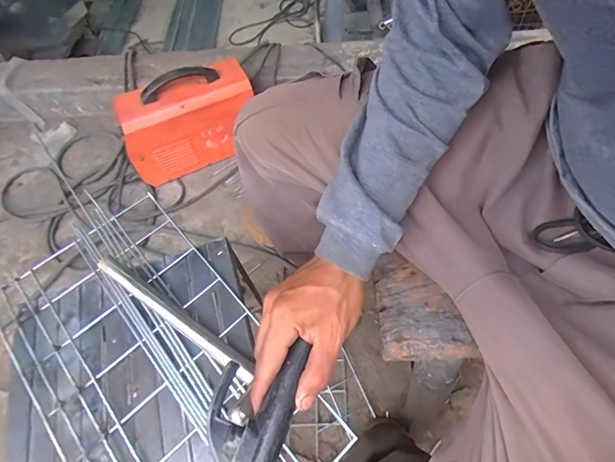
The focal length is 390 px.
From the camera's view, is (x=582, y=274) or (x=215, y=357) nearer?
(x=582, y=274)

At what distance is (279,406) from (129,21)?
2.27 m

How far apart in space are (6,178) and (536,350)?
1277mm

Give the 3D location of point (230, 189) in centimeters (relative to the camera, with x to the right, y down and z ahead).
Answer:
(-19.7, -10.9, 101.5)

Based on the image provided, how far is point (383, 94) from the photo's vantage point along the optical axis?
13.61 inches

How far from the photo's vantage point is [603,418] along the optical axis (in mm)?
255

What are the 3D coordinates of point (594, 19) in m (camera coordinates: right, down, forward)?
(0.161, -0.119, 0.211)

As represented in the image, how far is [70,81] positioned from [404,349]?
3.756 feet

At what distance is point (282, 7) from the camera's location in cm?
191.4

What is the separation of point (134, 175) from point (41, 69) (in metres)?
0.42

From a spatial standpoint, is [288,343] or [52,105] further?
[52,105]

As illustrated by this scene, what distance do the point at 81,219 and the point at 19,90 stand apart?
0.46 meters

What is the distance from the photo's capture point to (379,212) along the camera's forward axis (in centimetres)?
33.4

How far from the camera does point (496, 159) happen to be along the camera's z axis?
372 mm

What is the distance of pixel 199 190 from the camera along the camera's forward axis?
1.02 m

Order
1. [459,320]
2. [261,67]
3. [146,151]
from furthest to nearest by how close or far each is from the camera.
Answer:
[261,67] > [146,151] > [459,320]

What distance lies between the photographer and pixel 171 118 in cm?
90.1

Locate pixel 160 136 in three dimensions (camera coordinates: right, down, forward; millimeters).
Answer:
(-340, -221, 913)

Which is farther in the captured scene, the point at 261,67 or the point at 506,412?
the point at 261,67

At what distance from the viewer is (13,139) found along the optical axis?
1.16 m

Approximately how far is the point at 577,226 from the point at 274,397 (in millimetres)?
304

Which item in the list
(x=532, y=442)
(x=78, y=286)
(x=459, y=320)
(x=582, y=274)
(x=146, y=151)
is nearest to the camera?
(x=532, y=442)

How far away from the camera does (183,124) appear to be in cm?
92.2
